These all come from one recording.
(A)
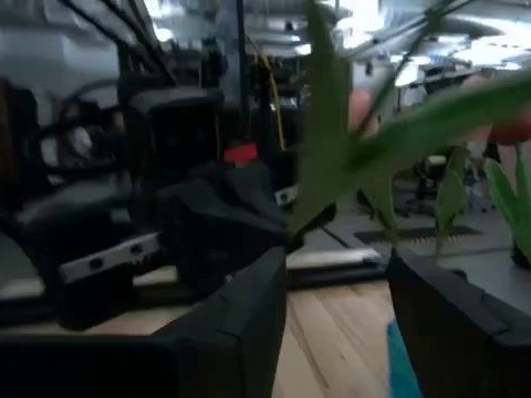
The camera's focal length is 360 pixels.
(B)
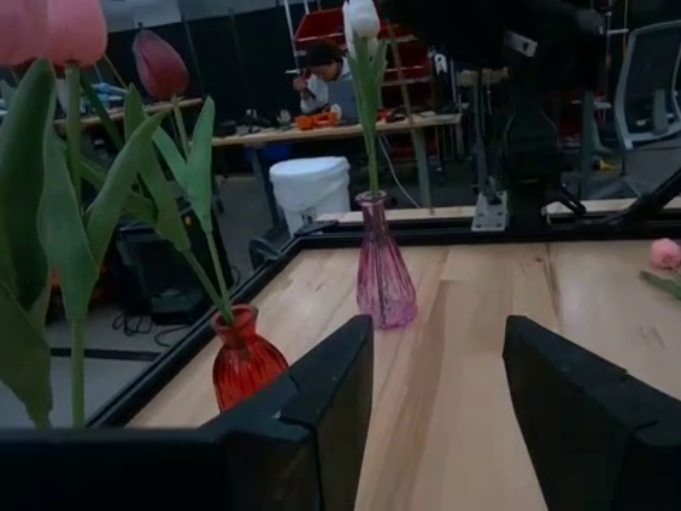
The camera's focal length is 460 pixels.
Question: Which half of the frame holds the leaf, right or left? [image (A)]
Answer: right

